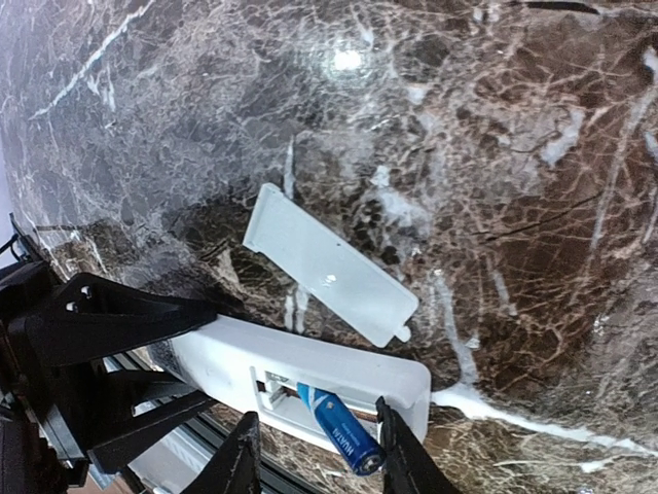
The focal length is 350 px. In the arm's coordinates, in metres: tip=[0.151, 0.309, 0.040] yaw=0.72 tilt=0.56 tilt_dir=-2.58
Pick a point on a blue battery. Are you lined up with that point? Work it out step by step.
Blue battery: pixel (364, 455)
Spot straight below the gripper: (325, 420)
Gap right in the picture ~ 0.016 m
Gap up in the picture ~ 0.003 m
Picture right, in the arm's axes = (cos(yaw), sin(yaw)) = (cos(0.72), sin(0.72)) = (0.752, 0.659)
Picture up, in the arm's axes = (-sin(yaw), cos(yaw)) = (-0.659, 0.752)
Move = gap right * picture right + gap up * picture up = 0.016 * (0.752, 0.659) + 0.003 * (-0.659, 0.752) = (0.010, 0.013) m
New position = tip + move = (0.151, 0.309) + (0.010, 0.013) = (0.161, 0.322) m
Length of the move = sqrt(0.010**2 + 0.013**2) = 0.016 m
Lined up (within 0.02 m)? 0.016 < 0.02, so yes
